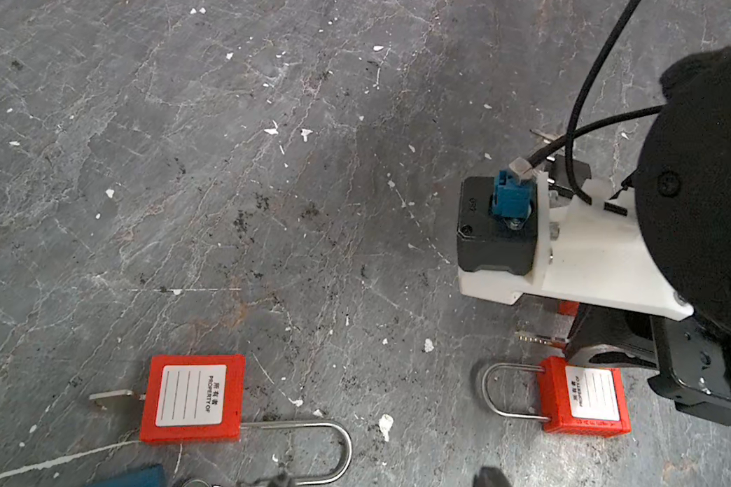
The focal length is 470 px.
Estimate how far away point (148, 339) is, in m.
0.261
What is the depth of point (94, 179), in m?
0.298
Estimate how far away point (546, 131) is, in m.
0.397
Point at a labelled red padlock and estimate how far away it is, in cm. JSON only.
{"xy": [580, 391], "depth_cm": 27.4}
